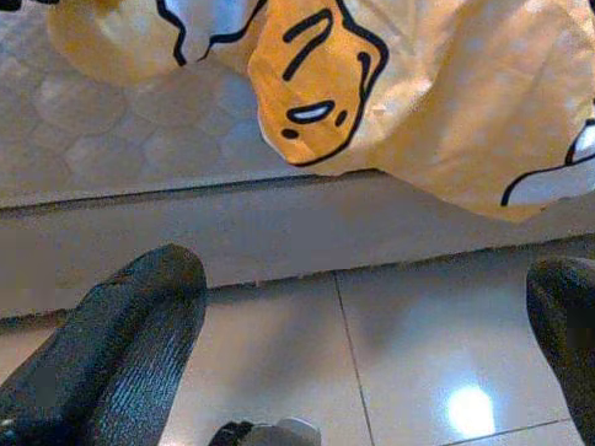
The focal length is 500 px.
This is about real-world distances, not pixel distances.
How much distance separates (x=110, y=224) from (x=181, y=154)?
0.130 m

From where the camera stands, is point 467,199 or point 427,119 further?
point 467,199

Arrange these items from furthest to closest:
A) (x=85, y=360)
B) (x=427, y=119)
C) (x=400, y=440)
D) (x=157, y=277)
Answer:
(x=400, y=440), (x=427, y=119), (x=157, y=277), (x=85, y=360)

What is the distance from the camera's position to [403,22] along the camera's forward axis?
12.29 inches

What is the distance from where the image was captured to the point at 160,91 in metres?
0.394

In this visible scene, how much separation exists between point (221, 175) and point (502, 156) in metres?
0.258

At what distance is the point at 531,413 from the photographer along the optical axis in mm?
682

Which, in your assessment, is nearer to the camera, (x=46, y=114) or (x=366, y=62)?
(x=366, y=62)

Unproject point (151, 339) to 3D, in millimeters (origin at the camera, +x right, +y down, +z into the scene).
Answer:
(-22, 17, 76)

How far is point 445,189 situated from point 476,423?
0.400m

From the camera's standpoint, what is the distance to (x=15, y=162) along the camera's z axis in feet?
1.427

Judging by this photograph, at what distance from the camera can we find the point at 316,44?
0.297 metres

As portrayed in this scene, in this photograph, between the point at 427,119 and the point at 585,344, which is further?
the point at 427,119

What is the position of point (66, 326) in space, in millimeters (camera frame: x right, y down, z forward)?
(-32, 14, 71)

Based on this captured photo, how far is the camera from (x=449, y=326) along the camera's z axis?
74.7 cm

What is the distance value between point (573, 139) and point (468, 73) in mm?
105

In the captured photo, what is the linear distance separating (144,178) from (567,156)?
373 mm

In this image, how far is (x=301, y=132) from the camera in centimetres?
32.2

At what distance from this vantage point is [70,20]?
312 mm

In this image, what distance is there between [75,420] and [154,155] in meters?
0.415

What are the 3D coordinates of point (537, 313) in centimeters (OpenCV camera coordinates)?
(4.9, 1.9, 9.8)

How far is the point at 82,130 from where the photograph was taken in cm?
41.7

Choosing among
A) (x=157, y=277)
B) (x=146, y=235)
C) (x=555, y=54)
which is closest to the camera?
(x=157, y=277)
